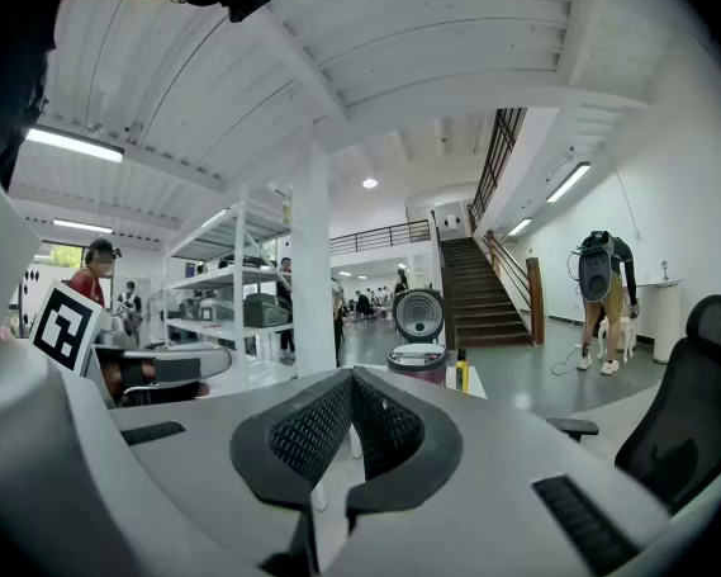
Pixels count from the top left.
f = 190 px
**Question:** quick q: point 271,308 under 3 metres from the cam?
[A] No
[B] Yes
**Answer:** [B] Yes

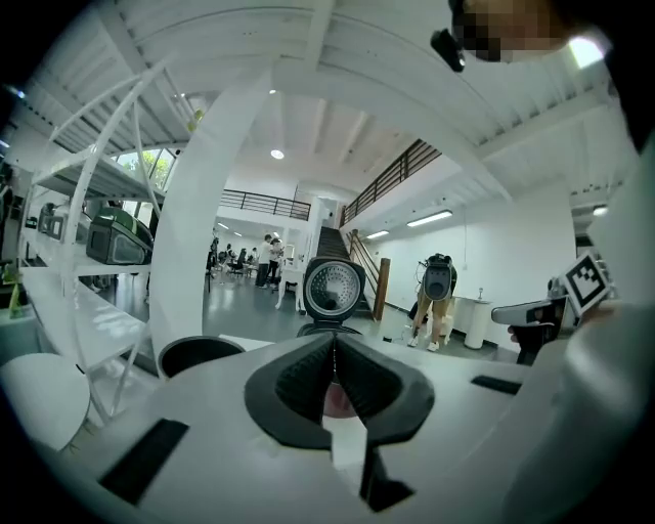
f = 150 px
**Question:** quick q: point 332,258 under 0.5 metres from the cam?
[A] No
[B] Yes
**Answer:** [A] No

